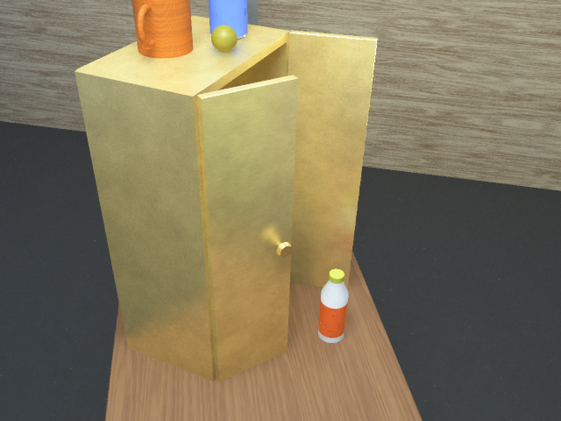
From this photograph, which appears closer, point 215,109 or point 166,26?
point 215,109

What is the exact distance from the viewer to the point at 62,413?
2139 mm

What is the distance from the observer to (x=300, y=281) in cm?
134.7

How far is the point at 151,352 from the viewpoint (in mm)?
1153

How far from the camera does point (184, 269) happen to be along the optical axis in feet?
3.19

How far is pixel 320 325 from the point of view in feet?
3.93

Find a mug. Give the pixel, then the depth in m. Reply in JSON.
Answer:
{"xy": [163, 27], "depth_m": 0.870}

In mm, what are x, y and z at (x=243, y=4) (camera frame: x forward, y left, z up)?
(952, 63, 347)

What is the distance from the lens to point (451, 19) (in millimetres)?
3113

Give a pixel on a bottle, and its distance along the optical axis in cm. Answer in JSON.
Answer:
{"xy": [333, 308], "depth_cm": 114.6}

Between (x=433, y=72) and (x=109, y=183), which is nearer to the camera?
(x=109, y=183)

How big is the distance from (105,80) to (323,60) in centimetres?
40.4

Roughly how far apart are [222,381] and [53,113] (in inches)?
135.59

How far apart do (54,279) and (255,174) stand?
2.18 meters

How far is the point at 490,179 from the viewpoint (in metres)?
3.59

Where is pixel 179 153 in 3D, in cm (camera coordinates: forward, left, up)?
(84.0, 15.1, 8.4)

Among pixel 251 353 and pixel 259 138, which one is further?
pixel 251 353

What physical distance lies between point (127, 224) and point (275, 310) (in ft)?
1.07

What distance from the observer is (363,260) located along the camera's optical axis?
292.9 cm
